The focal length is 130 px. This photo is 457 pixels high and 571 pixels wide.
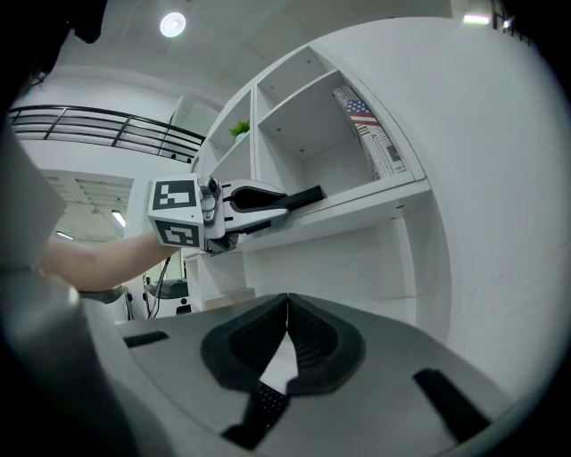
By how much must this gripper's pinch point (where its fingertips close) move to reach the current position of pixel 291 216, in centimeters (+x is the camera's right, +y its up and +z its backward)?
(1.4, 7.2, -12.5)

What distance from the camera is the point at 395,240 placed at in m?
0.331

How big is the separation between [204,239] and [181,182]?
0.275ft

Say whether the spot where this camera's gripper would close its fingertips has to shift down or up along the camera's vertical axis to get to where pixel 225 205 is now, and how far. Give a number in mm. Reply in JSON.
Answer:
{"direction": "up", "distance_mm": 85}

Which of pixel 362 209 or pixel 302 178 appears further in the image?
pixel 302 178

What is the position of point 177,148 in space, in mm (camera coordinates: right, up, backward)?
(-2450, 1751, -2242)

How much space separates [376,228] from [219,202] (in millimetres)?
417

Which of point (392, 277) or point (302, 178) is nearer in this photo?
point (392, 277)

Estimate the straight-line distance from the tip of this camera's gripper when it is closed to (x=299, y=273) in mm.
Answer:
444

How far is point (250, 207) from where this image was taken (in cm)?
23.8

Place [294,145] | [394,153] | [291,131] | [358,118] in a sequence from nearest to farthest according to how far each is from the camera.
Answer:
1. [394,153]
2. [358,118]
3. [291,131]
4. [294,145]

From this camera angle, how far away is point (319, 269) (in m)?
0.475

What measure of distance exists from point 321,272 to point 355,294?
13.8cm

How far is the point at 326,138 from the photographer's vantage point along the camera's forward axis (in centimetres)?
41.1

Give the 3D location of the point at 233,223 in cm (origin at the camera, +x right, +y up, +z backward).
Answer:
(-7.6, 0.5, -18.0)

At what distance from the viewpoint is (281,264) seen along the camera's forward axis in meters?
0.585

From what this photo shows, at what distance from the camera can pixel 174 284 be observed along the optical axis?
3.000 ft

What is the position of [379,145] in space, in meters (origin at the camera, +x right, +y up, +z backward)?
(0.142, 0.125, -0.165)

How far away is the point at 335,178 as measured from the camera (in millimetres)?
434

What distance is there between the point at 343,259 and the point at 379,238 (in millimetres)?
132

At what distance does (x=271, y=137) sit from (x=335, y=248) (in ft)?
1.387

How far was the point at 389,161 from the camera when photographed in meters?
0.156

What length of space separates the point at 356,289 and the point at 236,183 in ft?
1.482

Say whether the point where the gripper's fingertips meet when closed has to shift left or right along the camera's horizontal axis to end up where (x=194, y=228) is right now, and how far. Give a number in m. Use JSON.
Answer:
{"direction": "left", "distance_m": 0.101}

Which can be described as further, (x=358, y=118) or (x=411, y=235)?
(x=411, y=235)

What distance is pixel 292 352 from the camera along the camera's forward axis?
0.462 meters

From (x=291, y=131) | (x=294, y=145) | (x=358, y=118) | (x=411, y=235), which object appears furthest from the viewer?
(x=294, y=145)
